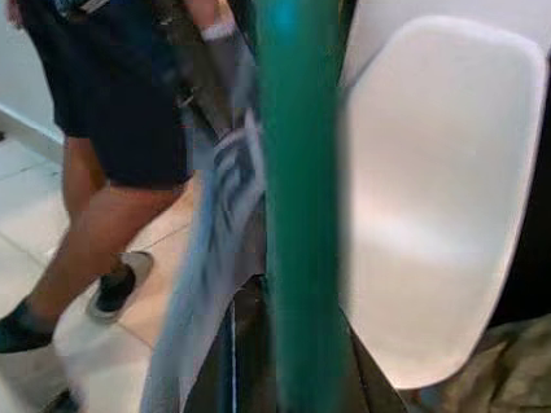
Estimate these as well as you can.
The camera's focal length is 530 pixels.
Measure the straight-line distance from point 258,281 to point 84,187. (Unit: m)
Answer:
0.92 meters or so.
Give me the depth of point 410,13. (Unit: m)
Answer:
Roughly 0.92 meters.
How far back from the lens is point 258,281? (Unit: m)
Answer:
The camera is 0.10 meters from point 258,281.
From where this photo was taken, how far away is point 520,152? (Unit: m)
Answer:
About 0.84 meters from the camera.
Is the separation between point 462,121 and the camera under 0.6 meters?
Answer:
no
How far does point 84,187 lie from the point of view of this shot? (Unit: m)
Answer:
0.94 meters.
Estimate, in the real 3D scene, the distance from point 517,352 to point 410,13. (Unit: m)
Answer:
About 0.62 meters apart.
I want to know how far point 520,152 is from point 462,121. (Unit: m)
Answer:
That's roughly 0.10 meters.
